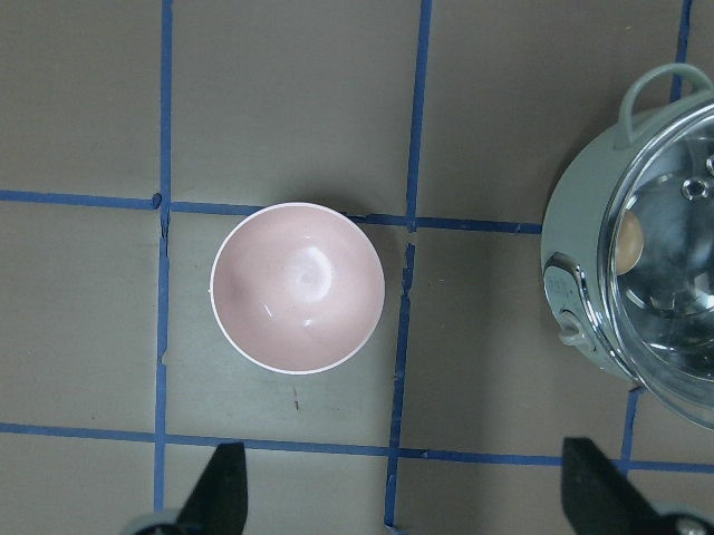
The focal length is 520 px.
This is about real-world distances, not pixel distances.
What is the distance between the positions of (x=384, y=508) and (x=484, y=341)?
20.4cm

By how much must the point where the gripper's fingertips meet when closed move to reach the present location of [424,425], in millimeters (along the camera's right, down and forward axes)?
(52, 104, 366)

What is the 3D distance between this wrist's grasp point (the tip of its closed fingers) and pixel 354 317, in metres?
0.326

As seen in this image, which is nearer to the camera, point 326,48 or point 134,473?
point 326,48

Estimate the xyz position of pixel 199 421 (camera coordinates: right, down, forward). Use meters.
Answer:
(-0.166, 0.159, 0.526)

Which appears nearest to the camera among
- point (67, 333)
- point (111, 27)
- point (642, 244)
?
point (642, 244)

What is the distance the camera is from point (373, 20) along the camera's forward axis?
1.576ft

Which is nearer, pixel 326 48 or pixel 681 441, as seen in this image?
pixel 326 48

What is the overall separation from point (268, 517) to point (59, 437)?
23.0 centimetres

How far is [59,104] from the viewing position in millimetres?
488

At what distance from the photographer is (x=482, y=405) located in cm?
52.4

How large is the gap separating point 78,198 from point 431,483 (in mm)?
453

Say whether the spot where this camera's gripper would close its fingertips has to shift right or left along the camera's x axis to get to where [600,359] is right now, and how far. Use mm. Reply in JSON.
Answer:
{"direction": "right", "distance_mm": 188}

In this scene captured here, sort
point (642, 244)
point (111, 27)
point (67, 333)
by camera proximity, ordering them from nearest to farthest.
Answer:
point (642, 244) < point (111, 27) < point (67, 333)

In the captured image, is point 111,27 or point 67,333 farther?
point 67,333

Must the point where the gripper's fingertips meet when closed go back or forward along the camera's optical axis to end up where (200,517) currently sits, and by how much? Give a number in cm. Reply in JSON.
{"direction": "back", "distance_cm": 5.0}

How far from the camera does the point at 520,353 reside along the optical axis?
51.8 cm

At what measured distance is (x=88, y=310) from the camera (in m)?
0.512

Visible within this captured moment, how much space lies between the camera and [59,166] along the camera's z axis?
1.625ft

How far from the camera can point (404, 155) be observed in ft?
1.625

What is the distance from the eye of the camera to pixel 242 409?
0.524m

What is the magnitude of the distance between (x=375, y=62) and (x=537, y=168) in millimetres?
184

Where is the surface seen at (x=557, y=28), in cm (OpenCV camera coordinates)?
(18.3, -22.3, 48.1)

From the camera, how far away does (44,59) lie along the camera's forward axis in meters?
0.483

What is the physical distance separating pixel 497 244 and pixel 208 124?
0.301m

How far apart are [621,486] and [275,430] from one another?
45.2 centimetres

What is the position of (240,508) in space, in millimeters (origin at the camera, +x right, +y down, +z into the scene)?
(-33, 66, 140)
